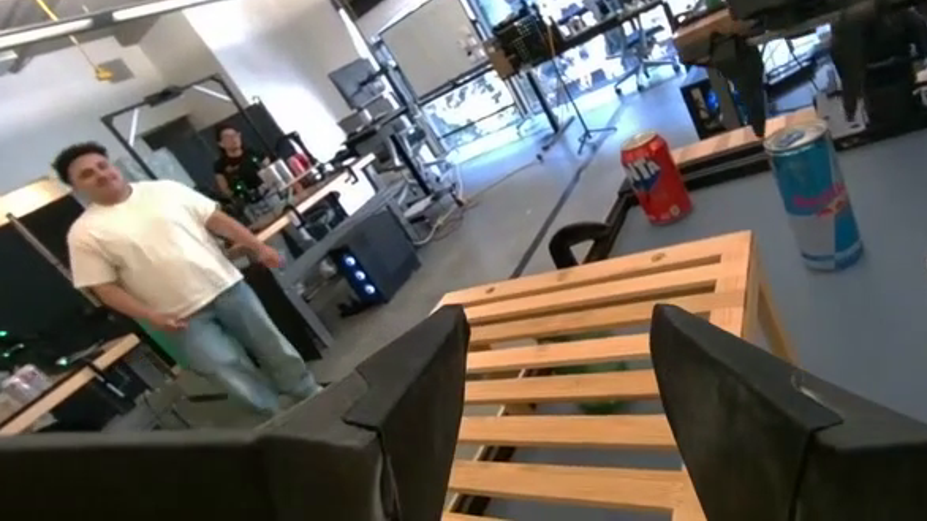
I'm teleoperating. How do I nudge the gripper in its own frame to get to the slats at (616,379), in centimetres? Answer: 4.2cm right; 9.7cm down; 12.1cm forward.
